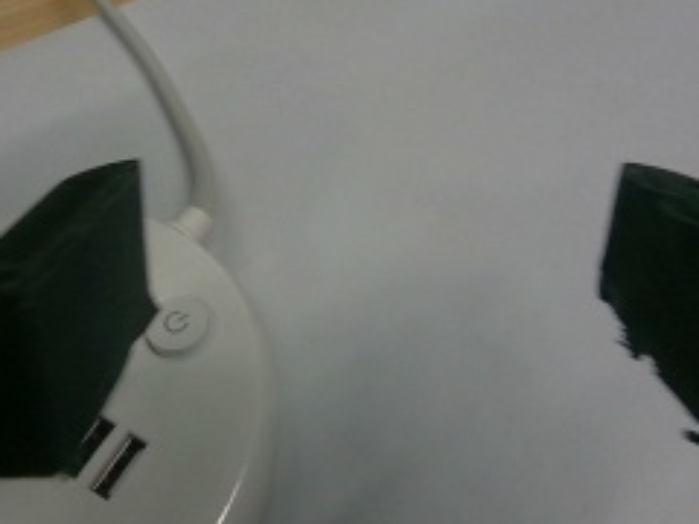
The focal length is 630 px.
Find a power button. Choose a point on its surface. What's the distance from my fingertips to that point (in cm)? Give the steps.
Where the fingertips would meet: at (371, 219), depth ≈ 11.4 cm
Power button: at (179, 327), depth ≈ 15.2 cm
Ahead = object depth - fingertip depth = 15.2 - 11.4 = 3.8 cm
Right of the fingertips ≈ -4.3 cm
Down from the fingertips ≈ 2.9 cm
Total distance = √(ahead² + right² + down²) = √(3.8² + (-4.3)² + 2.9²) = 6.4 cm
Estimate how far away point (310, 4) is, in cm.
30.0
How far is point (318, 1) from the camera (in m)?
0.30
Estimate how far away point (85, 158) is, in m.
0.23
